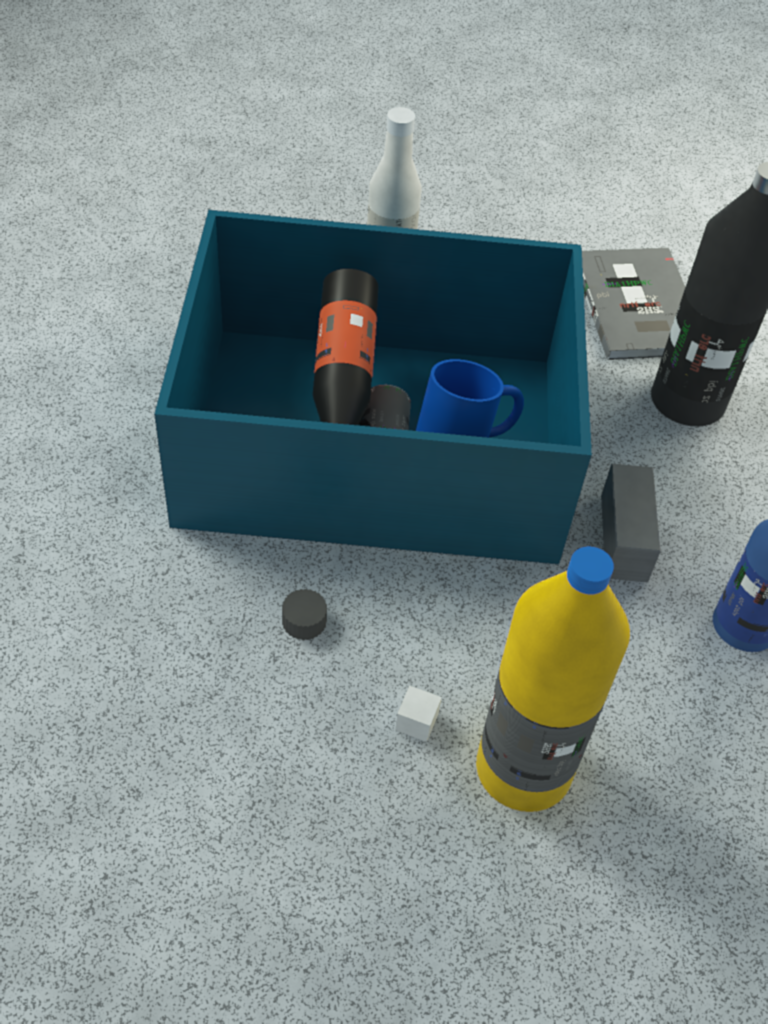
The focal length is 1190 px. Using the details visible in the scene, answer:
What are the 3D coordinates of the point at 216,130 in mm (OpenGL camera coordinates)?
(-231, 527, -1648)

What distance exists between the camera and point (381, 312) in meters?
1.36

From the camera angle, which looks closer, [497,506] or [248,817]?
[248,817]

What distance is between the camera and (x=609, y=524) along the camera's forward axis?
1.21 meters

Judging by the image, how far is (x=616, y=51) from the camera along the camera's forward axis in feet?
6.03

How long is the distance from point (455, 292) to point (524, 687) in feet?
1.85

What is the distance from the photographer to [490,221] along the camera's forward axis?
156.0 centimetres

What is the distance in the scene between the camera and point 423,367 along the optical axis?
4.527 feet

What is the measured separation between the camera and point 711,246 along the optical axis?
3.886 ft

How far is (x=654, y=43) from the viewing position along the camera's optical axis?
185.9 cm

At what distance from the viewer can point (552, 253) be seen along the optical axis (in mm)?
1273

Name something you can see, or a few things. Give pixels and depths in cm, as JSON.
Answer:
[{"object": "bottle", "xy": [345, 346], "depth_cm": 122.1}, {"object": "cube", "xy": [418, 713], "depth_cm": 106.7}]

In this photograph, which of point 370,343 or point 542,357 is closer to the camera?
point 370,343

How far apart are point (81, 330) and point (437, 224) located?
0.48 metres

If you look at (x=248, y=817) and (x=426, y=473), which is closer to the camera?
(x=248, y=817)

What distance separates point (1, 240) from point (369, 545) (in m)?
0.65

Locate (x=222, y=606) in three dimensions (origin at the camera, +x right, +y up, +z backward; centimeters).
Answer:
(-15.7, -9.2, -116.3)

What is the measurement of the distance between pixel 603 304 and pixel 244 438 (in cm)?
55.6
